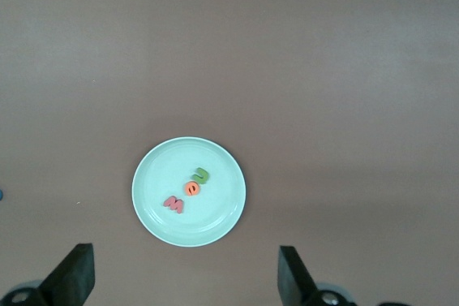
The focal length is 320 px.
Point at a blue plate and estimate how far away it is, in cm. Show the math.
Location: (212, 212)
Opposite edges: (132, 191), (245, 191)
Apparent size = 245 − 132 = 113 px
Physical size ≈ 19.8 cm
Distance = focal length × physical size ÷ apparent size = 320 × 19.8 ÷ 113 = 56.1 cm
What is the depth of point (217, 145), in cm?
53.7
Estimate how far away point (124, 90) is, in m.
0.55
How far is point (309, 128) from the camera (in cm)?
55.7
